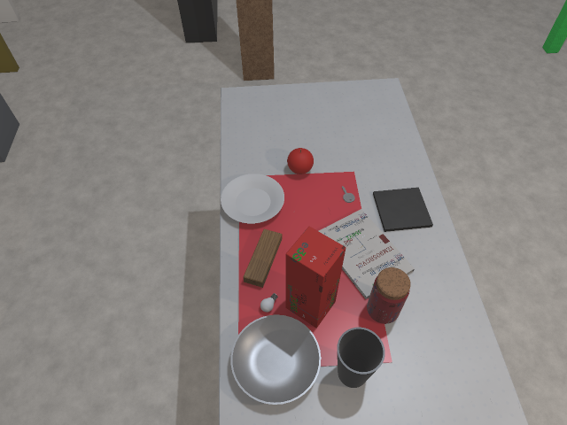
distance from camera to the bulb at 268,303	84.5 cm
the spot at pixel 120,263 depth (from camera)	166.3 cm
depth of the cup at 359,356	78.8 cm
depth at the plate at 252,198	102.2 cm
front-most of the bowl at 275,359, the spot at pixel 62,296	The bowl at 275,359
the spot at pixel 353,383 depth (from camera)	74.6 cm
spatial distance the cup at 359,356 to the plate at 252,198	41.9 cm
